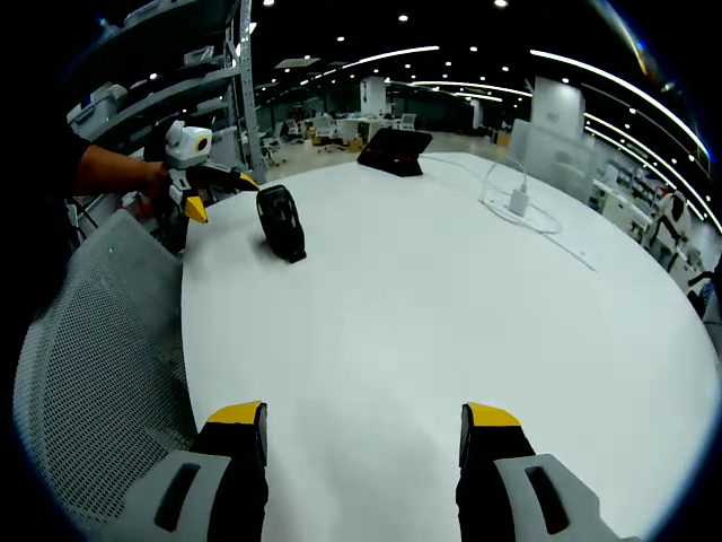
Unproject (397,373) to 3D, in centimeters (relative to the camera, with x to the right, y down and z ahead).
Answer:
(2.7, 6.9, 18.1)

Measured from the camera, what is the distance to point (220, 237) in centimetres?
36.0

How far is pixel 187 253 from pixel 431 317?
40.6cm

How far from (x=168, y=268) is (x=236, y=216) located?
0.179 meters

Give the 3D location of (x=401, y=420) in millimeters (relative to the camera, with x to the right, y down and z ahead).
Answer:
(27, 96, 151)

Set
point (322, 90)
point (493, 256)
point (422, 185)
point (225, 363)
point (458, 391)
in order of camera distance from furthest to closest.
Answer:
point (322, 90) → point (422, 185) → point (493, 256) → point (225, 363) → point (458, 391)

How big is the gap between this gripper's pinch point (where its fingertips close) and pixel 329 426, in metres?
0.054

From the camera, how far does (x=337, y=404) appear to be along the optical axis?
0.162m

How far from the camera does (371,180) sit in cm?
50.1

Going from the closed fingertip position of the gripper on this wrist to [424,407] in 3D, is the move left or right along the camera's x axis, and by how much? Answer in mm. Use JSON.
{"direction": "right", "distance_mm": 41}

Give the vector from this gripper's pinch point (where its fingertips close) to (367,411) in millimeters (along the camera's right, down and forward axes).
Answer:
(-2, 30, 33)

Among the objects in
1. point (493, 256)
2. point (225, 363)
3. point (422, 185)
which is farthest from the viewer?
point (422, 185)

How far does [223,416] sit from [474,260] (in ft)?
0.983

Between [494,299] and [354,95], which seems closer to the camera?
[494,299]

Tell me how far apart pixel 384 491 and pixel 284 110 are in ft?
19.634

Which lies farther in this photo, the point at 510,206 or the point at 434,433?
the point at 510,206

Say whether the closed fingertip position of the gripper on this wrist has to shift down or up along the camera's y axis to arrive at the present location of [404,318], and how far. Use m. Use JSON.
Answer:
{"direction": "up", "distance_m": 0.031}

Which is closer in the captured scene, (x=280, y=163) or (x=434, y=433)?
(x=434, y=433)

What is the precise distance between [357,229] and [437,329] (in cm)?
19.4

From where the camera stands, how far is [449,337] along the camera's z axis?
203mm

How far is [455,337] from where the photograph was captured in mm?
202

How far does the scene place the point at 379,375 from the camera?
0.590 ft

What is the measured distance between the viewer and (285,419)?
15.2cm

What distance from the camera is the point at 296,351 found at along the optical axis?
198 millimetres

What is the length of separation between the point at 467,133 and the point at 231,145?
5261 millimetres

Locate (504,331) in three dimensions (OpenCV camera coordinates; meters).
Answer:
(0.137, 0.044, 0.201)

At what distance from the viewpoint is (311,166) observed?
2930 millimetres
